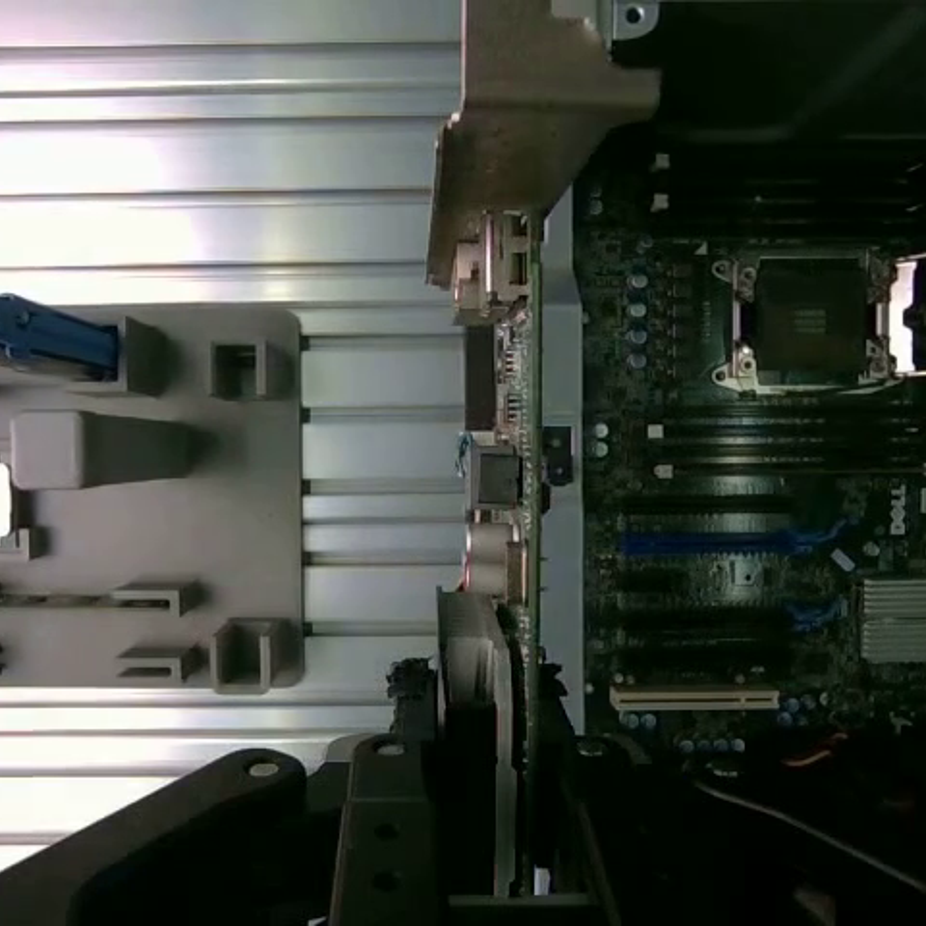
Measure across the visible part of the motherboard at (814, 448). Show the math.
True size ≈ 30.6 cm
Edges: (814, 147), (814, 728)
Apparent size = 728 − 147 = 581 px
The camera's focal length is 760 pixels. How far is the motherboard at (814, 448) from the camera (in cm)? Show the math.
Depth = focal length × true size ÷ apparent size = 760 × 30.6 ÷ 581 = 40.0 cm
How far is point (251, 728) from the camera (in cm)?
42.6
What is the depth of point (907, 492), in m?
0.400
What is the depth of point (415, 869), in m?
0.077
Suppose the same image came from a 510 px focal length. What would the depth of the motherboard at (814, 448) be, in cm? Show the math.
Depth = focal length × true size ÷ apparent size = 510 × 30.6 ÷ 581 = 26.9 cm
